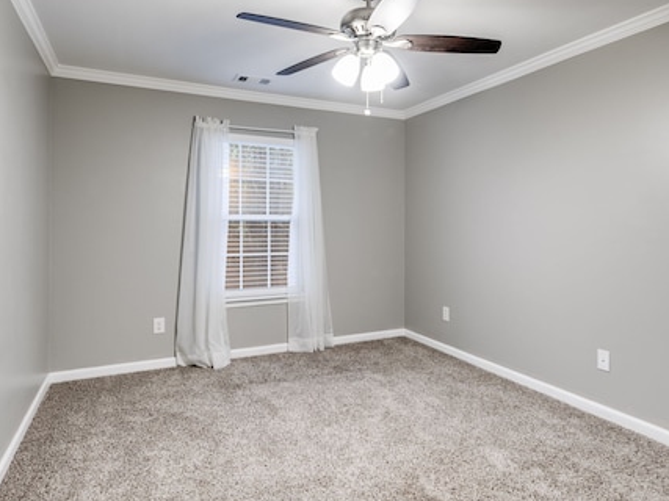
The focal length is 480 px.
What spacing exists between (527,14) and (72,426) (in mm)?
3489

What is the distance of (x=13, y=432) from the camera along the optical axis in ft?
8.55

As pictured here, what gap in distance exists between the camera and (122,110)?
3862 millimetres

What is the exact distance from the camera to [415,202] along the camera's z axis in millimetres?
4742

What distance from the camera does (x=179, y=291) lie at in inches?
162

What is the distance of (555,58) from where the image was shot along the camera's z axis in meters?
3.13

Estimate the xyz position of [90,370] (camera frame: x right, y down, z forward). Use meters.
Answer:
(-1.86, 0.91, 3.86)

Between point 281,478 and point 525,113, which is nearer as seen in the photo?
point 281,478

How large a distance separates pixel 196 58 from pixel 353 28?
1.61 m

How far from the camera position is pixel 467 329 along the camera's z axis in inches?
161

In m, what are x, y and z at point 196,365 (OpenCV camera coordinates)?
(-1.13, 0.94, 4.10)

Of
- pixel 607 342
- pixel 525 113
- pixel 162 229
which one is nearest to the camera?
pixel 607 342

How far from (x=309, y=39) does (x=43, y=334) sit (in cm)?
271

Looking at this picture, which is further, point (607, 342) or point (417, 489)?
point (607, 342)

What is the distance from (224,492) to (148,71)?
2988 millimetres

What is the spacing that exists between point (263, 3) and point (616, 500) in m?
2.89

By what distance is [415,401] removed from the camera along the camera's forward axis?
128 inches

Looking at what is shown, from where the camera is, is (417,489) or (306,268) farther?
(306,268)

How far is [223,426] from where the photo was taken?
115 inches

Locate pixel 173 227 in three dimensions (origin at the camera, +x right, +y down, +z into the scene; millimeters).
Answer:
(-1330, -195, 4077)

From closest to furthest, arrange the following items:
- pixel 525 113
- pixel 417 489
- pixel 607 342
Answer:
pixel 417 489 → pixel 607 342 → pixel 525 113

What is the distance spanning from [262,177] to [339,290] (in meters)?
1.30

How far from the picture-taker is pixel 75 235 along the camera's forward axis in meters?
3.78
